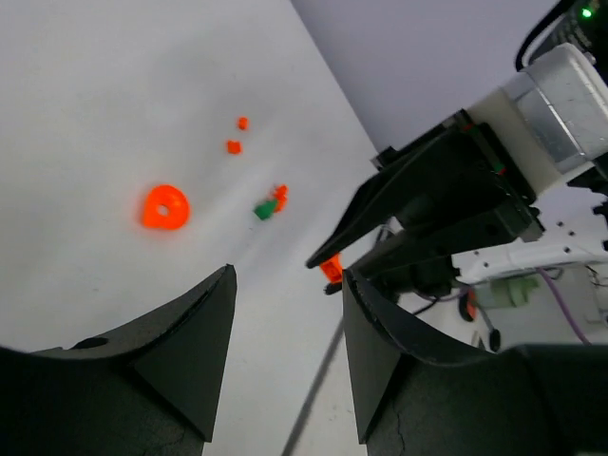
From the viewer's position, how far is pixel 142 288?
354 mm

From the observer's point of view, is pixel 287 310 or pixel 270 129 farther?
pixel 270 129

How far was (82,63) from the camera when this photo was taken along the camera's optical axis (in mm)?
361

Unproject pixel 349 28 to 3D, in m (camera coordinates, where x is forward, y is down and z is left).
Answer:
(0.705, -0.387, -0.089)

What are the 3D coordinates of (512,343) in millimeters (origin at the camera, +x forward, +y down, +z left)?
(1187, 364, -676)

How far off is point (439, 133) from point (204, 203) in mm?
298

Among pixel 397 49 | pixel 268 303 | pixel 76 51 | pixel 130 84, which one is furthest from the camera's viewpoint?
pixel 397 49

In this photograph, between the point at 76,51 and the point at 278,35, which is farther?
the point at 278,35

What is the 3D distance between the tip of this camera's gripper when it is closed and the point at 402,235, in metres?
0.104

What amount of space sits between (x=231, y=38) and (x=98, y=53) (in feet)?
0.703

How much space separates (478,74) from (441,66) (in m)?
0.067

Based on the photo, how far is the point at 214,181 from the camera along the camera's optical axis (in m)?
0.449

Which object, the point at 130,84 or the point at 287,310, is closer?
the point at 130,84

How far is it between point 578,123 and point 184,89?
41.3cm

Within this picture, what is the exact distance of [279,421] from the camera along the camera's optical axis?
43.7 cm

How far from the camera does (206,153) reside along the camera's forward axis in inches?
17.75

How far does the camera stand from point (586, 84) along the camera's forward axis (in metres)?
0.145

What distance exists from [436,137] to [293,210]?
14.57 inches

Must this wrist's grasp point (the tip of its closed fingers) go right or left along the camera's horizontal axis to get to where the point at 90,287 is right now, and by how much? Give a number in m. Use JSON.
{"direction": "left", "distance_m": 0.178}

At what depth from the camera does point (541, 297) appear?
3.419ft

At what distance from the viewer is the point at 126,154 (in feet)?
1.226

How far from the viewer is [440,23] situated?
0.643 meters

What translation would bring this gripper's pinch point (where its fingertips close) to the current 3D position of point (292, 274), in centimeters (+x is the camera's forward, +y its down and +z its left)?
(36.4, 4.2, 0.9)

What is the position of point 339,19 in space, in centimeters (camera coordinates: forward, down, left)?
(70.4, -40.2, -7.0)

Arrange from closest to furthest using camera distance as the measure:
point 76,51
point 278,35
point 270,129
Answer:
point 76,51 → point 270,129 → point 278,35

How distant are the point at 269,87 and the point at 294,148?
0.331 feet

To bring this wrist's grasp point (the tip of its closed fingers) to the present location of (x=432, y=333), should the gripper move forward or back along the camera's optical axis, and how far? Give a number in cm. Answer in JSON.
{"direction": "back", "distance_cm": 6.6}
